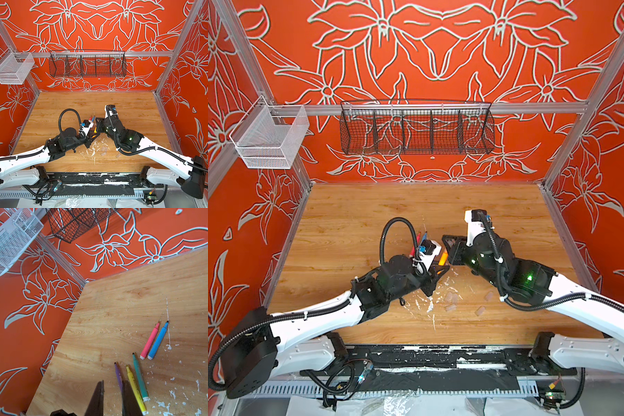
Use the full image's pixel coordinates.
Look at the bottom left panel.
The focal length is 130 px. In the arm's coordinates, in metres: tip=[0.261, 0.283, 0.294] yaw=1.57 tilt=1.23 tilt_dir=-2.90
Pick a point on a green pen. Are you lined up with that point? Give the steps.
Green pen: pixel (140, 377)
Spot straight below the gripper: (185, 411)
Offset right in the picture ≈ -0.088 m
Offset up in the picture ≈ 0.074 m
Picture right, in the arm's axes = (cos(yaw), sin(yaw)) = (cos(1.57), sin(1.57)) = (0.001, 1.000)
Picture up, in the arm's axes = (-sin(yaw), cos(yaw)) = (-1.000, 0.001)
Move = offset right × picture right + offset up × picture up = -0.088 × (0.001, 1.000) + 0.074 × (-1.000, 0.001) = (-0.074, -0.088) m
Goal = tip + move = (0.261, 0.283) + (-0.074, -0.088) = (0.187, 0.195) m
Length of the move = √((-0.074)² + (-0.088)²) = 0.115 m
Lined up (within 0.02 m)? 0.115 ≥ 0.02, so no
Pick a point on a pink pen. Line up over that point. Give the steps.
Pink pen: pixel (149, 339)
Spot straight below the gripper: (185, 411)
Offset right in the picture ≈ -0.039 m
Offset up in the picture ≈ 0.169 m
Picture right, in the arm's axes = (cos(yaw), sin(yaw)) = (cos(1.57), sin(1.57)) = (0.001, 1.000)
Picture up, in the arm's axes = (-sin(yaw), cos(yaw)) = (-1.000, 0.001)
Move = offset right × picture right + offset up × picture up = -0.039 × (0.001, 1.000) + 0.169 × (-1.000, 0.001) = (-0.169, -0.039) m
Goal = tip + move = (0.261, 0.283) + (-0.169, -0.039) = (0.092, 0.244) m
Length of the move = √((-0.169)² + (-0.039)²) = 0.173 m
Lined up to begin with (within 0.02 m)? 0.173 ≥ 0.02, so no
